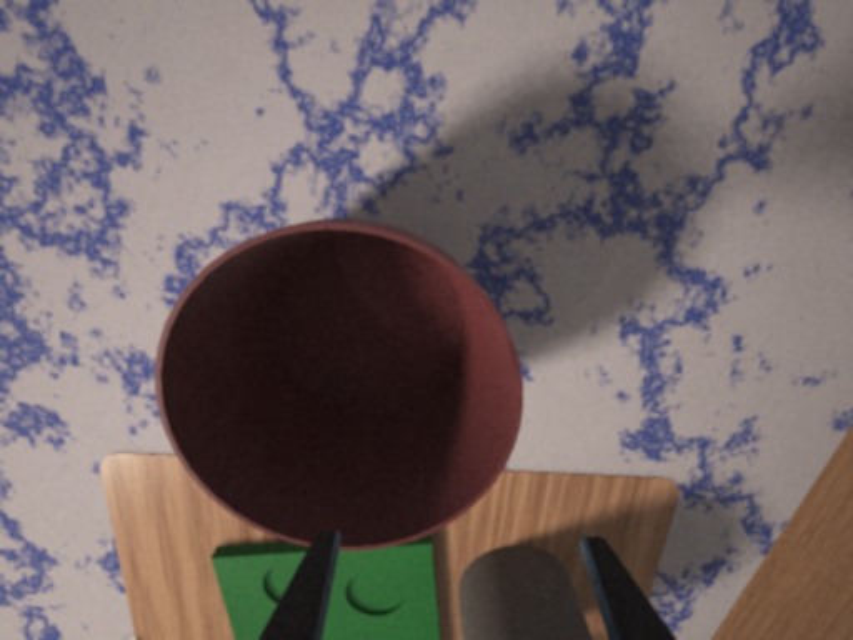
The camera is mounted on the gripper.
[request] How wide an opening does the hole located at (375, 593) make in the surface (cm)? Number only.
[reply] 4.3
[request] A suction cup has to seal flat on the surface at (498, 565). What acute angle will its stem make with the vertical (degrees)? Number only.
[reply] 90
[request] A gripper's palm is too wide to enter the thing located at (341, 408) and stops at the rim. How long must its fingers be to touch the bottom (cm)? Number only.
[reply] 8.9
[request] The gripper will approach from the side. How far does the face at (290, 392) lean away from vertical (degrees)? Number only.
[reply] 13
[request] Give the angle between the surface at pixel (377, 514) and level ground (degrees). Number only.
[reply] 87
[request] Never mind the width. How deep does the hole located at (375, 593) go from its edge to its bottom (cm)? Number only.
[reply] 0.4
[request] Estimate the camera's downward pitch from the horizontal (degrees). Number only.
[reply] 72
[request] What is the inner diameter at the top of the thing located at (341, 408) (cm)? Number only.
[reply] 13.1
